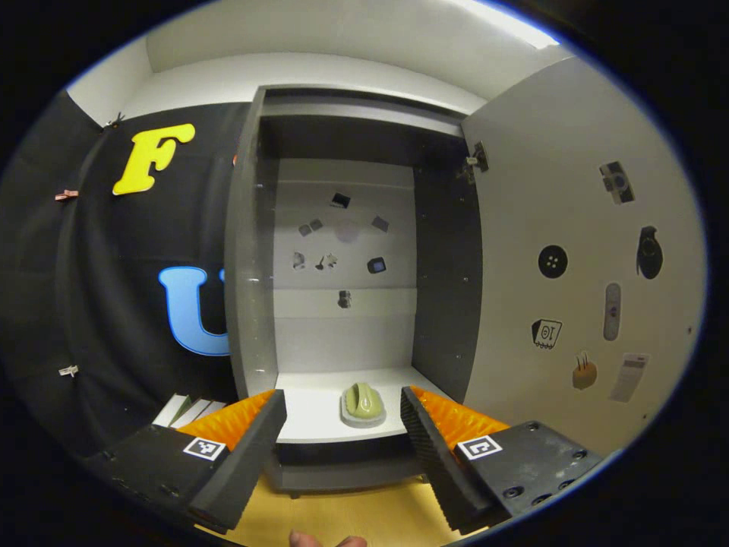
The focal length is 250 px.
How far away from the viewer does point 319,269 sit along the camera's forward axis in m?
0.584

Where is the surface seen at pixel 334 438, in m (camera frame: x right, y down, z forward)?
(-0.041, 0.301, 0.303)

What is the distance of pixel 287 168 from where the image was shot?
56.6 centimetres

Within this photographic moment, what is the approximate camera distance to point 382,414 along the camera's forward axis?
0.355m

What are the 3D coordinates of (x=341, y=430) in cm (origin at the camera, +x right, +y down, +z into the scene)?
(-3.2, 30.0, 32.8)

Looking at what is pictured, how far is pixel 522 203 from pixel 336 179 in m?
0.473

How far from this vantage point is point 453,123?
0.370 metres

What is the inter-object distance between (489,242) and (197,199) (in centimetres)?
76.1

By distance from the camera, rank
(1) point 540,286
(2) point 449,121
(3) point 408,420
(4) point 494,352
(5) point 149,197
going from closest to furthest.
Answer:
(3) point 408,420, (1) point 540,286, (4) point 494,352, (2) point 449,121, (5) point 149,197

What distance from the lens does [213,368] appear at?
58.6cm

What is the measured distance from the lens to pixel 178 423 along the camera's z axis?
296 millimetres

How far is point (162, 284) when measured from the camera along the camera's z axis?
1.744 feet

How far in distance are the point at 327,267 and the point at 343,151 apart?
32.8cm

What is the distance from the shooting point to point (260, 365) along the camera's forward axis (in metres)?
0.348

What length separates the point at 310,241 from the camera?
0.582 metres

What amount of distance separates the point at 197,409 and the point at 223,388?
0.784ft

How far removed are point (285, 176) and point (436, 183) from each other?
1.252ft

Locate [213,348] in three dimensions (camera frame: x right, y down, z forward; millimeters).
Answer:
(-446, 256, 592)

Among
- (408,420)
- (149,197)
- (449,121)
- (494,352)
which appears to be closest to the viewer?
(408,420)

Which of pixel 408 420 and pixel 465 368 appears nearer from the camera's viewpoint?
pixel 408 420

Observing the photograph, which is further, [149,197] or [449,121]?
[149,197]

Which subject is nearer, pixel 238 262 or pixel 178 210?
pixel 238 262

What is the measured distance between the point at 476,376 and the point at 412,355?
0.293 metres
